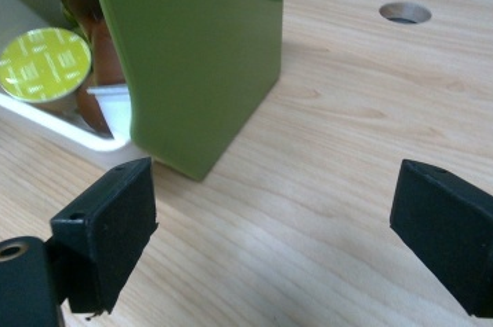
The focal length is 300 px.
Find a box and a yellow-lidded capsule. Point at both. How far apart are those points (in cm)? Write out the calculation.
Box: pixel (201, 73), depth ≈ 14.3 cm
Yellow-lidded capsule: pixel (44, 63), depth ≈ 17.9 cm
Gap across the image ≈ 10.1 cm
Depth gap = 17.9 − 14.3 = 3.6 cm
Distance = √(gap across the image² + depth gap²) = √(10.1² + 3.6²) = 10.7 cm
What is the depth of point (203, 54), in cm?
13.8
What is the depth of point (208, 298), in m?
0.142
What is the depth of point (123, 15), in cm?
9.3
